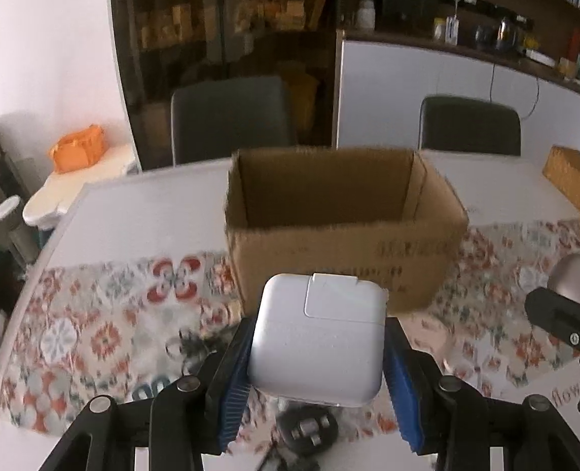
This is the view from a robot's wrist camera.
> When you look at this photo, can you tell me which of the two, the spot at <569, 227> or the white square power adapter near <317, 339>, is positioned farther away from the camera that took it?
Farther: the spot at <569, 227>
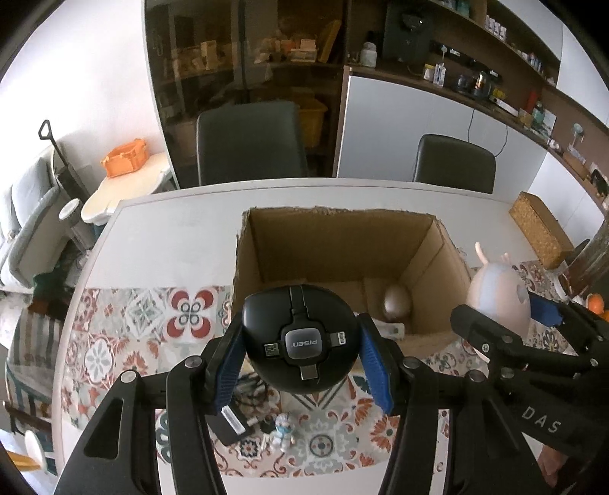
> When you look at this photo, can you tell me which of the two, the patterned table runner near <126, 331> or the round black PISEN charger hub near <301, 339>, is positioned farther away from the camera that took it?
Farther: the patterned table runner
